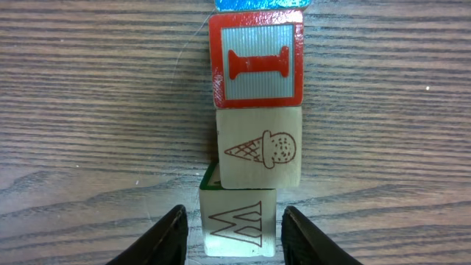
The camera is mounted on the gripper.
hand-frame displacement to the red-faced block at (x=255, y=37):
0.7 centimetres to the right / 6.7 centimetres up / 0.9 centimetres forward
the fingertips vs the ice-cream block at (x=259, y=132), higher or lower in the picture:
lower
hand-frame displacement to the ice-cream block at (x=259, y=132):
0.9 centimetres to the right / 3.7 centimetres up / 0.3 centimetres forward
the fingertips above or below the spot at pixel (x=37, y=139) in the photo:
below
